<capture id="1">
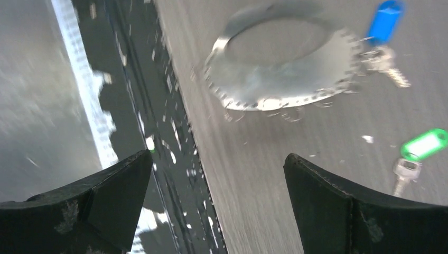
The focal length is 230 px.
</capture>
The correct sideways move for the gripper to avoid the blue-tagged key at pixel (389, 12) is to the left.
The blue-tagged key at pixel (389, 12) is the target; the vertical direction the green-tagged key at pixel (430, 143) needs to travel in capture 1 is up.
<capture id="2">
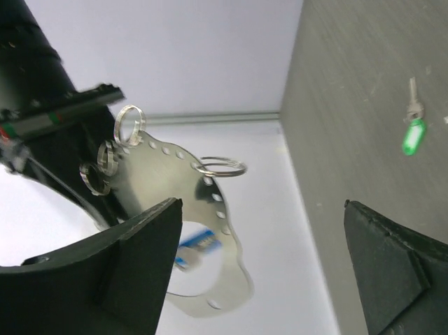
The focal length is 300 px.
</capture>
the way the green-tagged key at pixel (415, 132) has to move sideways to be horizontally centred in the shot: left.
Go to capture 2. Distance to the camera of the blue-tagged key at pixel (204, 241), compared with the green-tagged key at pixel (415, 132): closer.
